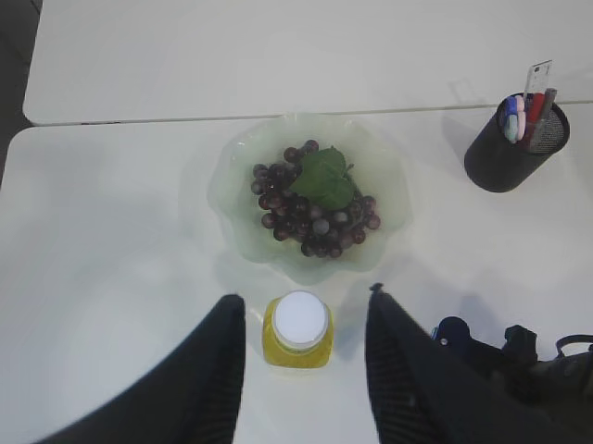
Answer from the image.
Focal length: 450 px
How wide does the hand have to open to take the white cap near (x=298, y=319)?
(A) 258 millimeters
(B) 74 millimeters
(C) 40 millimeters
(D) 138 millimeters
(C)
How long would a straight line from the white cap near (x=298, y=319) to the black pen holder near (x=514, y=149) be?
(A) 167 millimeters
(B) 337 millimeters
(B)
Camera distance of the ruler near (x=539, y=75)?
(A) 991 millimeters
(B) 508 millimeters
(B)
Is the black pen holder near (x=514, y=149) or the white cap near (x=298, y=319) the nearer one?
(A) the white cap
(B) the black pen holder
(A)
